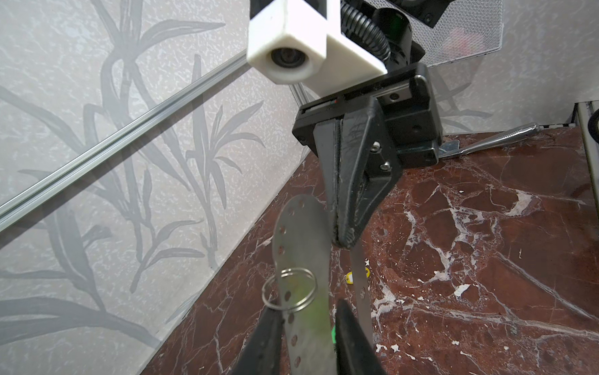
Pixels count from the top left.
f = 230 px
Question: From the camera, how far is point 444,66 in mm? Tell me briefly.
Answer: Estimated at 574 millimetres.

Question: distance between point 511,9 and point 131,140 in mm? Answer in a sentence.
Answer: I get 834 millimetres.

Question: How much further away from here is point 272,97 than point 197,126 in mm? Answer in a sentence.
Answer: My estimate is 174 millimetres.

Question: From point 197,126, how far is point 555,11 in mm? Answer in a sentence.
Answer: That's roughly 820 millimetres.

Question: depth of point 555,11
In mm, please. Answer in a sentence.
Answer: It's about 409 millimetres away.

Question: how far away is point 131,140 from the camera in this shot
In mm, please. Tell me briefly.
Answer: Maybe 502 millimetres.

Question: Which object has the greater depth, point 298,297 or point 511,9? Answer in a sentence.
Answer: Point 511,9 lies farther out.

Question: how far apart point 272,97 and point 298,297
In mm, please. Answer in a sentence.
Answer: I'd say 790 millimetres.

